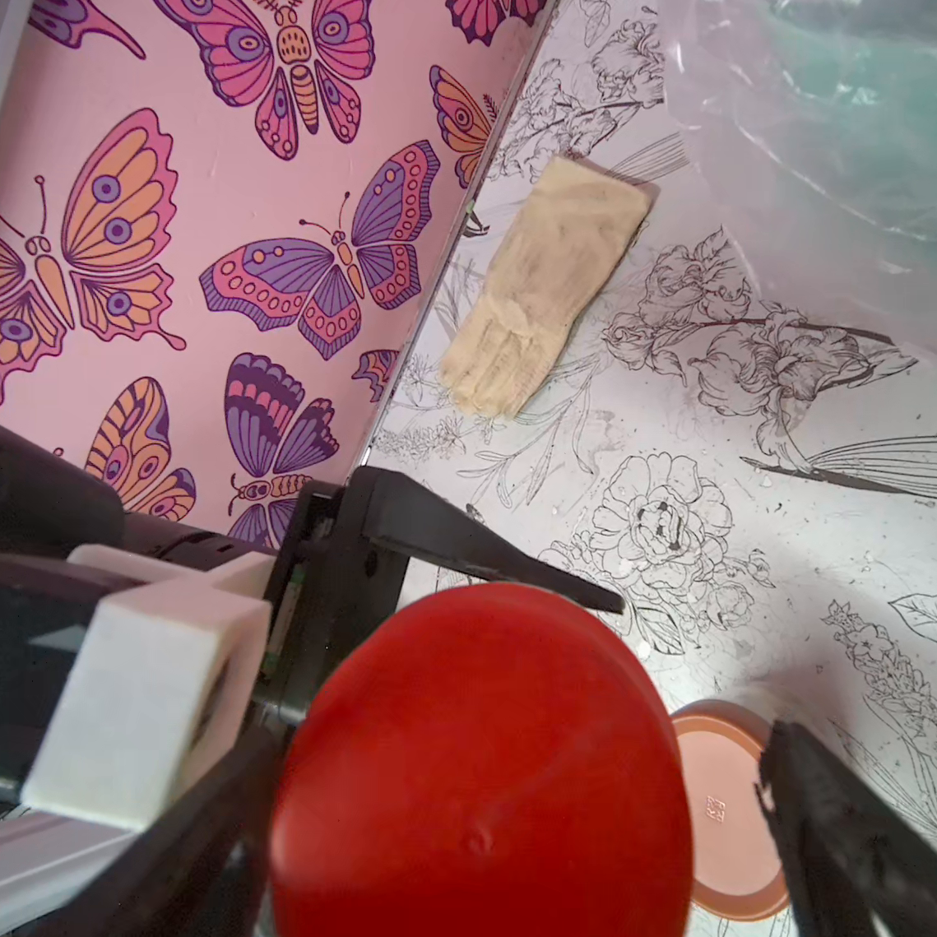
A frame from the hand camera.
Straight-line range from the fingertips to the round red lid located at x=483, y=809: 17 millimetres.
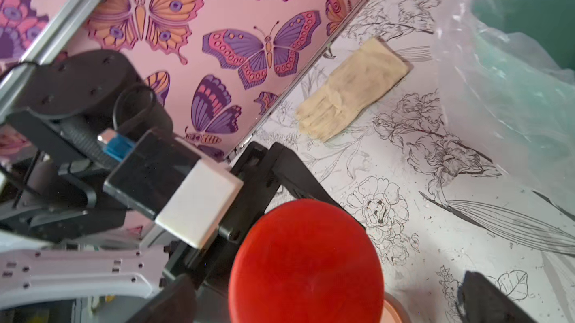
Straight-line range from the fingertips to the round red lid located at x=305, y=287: 20 millimetres.
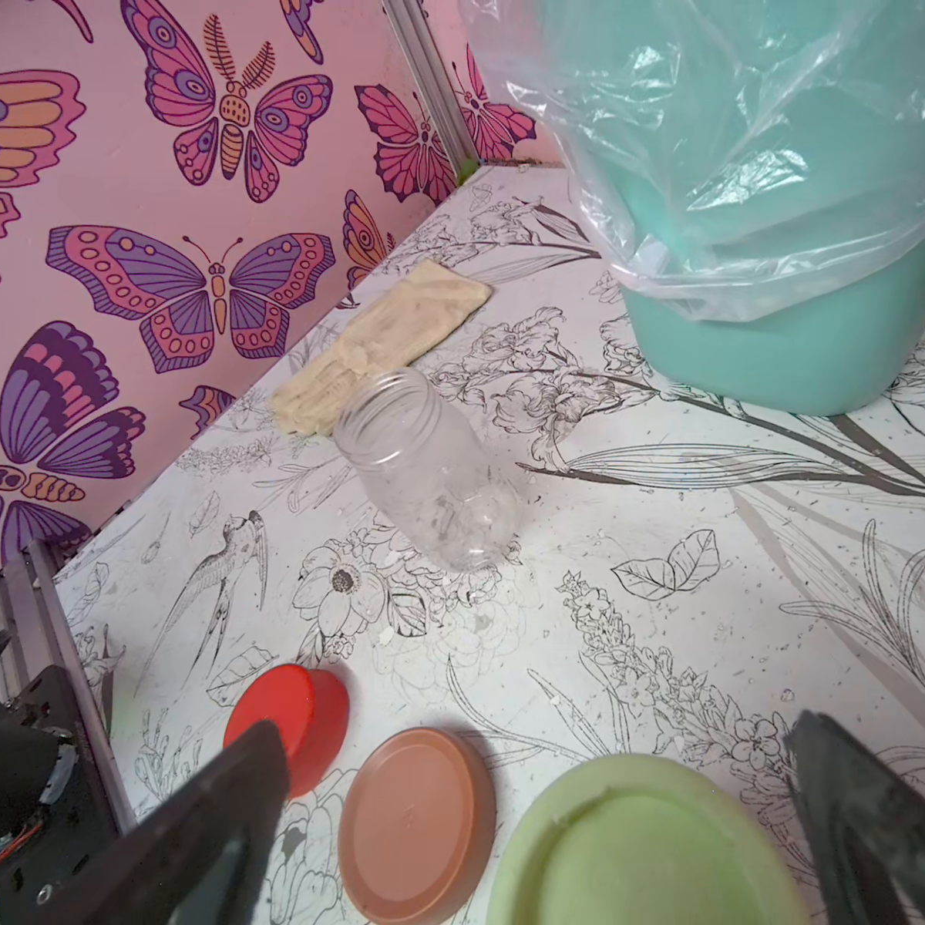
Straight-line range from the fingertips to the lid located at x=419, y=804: 222 millimetres.
